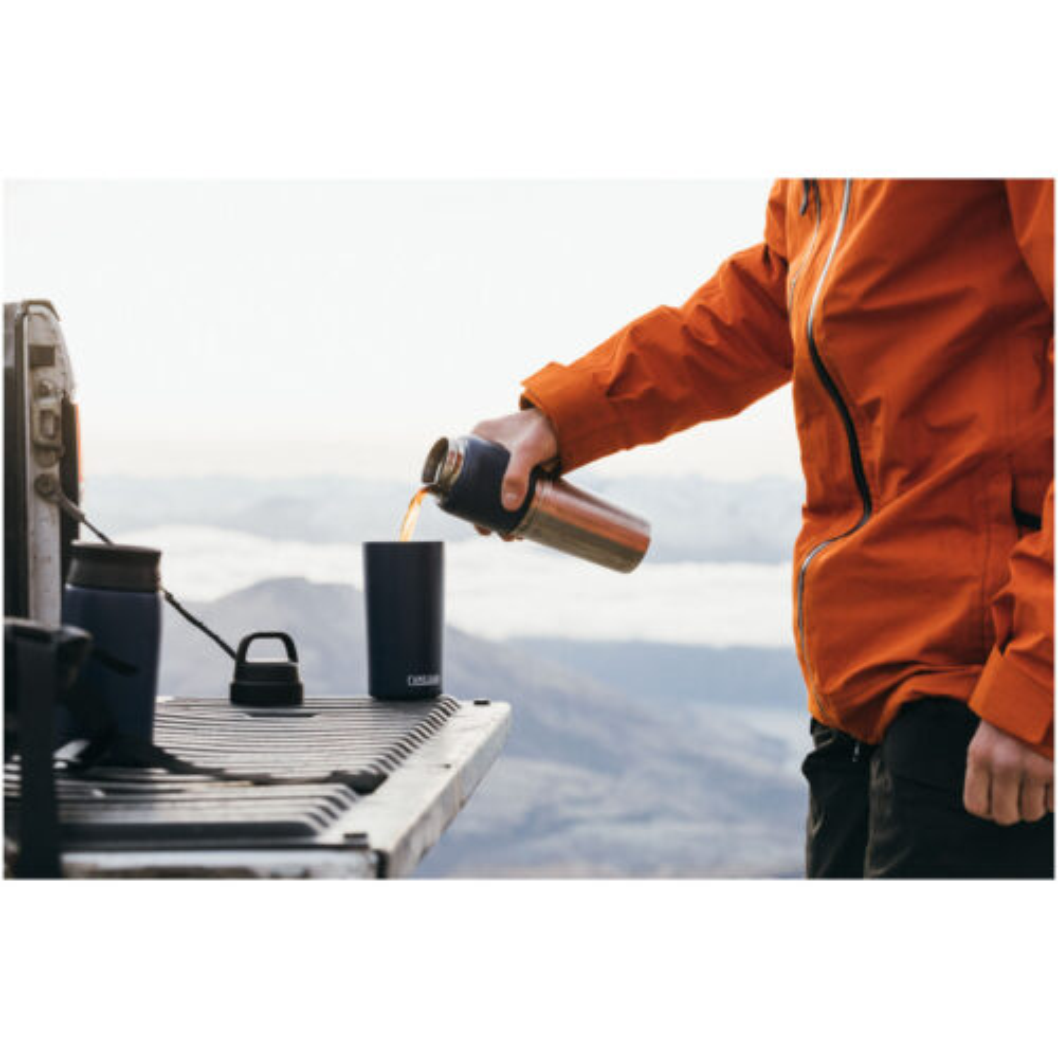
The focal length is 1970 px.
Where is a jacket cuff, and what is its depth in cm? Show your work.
Position in the image: (576, 413)
Edges: (540, 371), (608, 453)
Apparent span = √((608 - 540)² + (453 - 371)²) = 107 px
Physical span ≈ 12.1 cm
Distance = focal length · physical span / apparent span = 1970 · 12.1 / 107 = 222.8 cm
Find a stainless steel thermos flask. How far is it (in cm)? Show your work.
Position in the image: (540, 508)
Edges: (426, 460), (646, 551)
Apparent span = √((646 - 426)² + (551 - 460)²) = 238 px
Physical span ≈ 27.7 cm
Distance = focal length · physical span / apparent span = 1970 · 27.7 / 238 = 229.3 cm
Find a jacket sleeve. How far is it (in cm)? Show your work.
Position in the image: (678, 358)
Edges: (559, 439), (786, 280)
Apparent span = √((786 - 559)² + (439 - 280)²) = 277 px
Physical span ≈ 31.5 cm
Distance = focal length · physical span / apparent span = 1970 · 31.5 / 277 = 224.0 cm
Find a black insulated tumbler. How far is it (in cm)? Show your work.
Position in the image: (405, 618)
Edges: (405, 699), (407, 542)
Apparent span = √((407 - 405)² + (699 - 542)²) = 157 px
Physical span ≈ 19.0 cm
Distance = focal length · physical span / apparent span = 1970 · 19.0 / 157 = 238.4 cm
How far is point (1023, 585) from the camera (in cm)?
172.4
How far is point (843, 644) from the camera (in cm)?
188.5
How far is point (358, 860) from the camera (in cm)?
155.3
